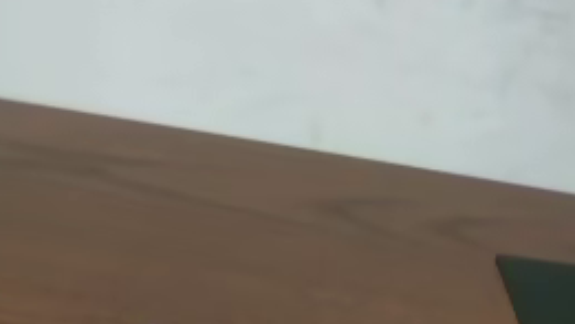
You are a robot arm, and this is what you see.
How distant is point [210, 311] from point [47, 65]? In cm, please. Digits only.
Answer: 33.1
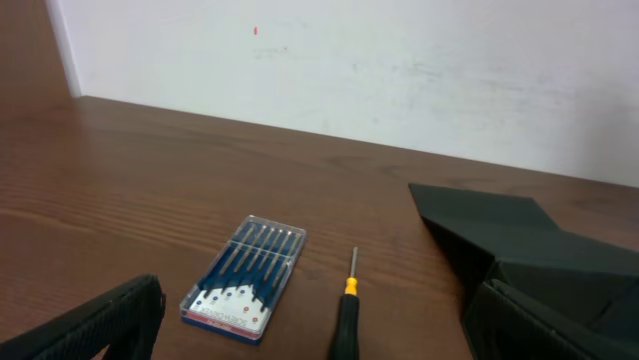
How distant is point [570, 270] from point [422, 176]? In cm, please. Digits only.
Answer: 28.1
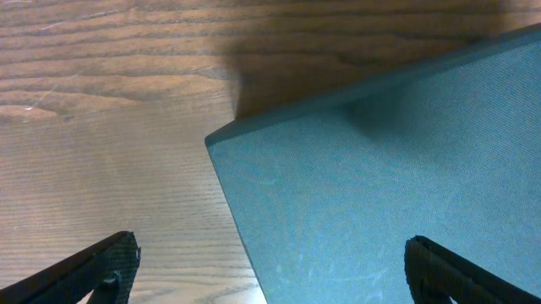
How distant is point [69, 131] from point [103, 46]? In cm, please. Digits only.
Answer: 8.3
